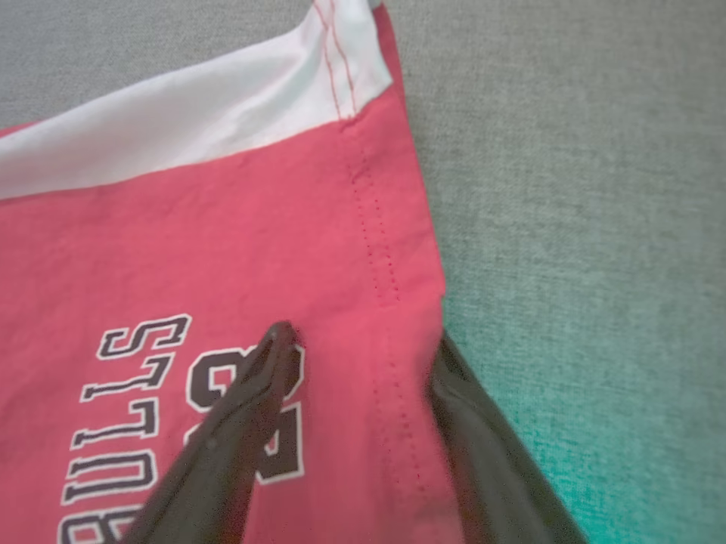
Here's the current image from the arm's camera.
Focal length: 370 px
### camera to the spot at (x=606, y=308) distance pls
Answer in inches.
It's roughly 3.9 in from the lens.

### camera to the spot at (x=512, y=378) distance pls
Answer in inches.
It's roughly 3.8 in from the lens.

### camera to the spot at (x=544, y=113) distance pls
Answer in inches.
It's roughly 4.8 in from the lens.

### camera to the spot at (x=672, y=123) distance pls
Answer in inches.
It's roughly 4.5 in from the lens.

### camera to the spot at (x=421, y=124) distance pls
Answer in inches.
It's roughly 4.9 in from the lens.

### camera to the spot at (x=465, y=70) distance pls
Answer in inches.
It's roughly 5.2 in from the lens.

